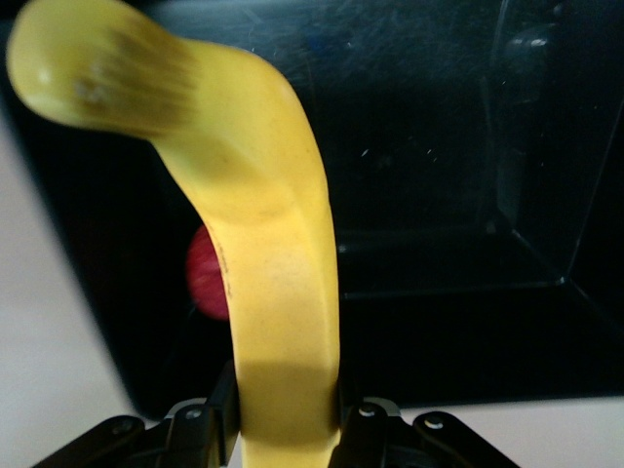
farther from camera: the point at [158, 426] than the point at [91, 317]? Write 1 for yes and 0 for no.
0
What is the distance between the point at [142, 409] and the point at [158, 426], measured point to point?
11.7 cm.
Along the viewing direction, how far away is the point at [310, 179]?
10.8 cm.
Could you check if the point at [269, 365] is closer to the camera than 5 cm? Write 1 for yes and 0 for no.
0
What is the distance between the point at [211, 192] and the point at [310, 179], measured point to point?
2.8 cm.
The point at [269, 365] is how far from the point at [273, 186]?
6.0 cm.
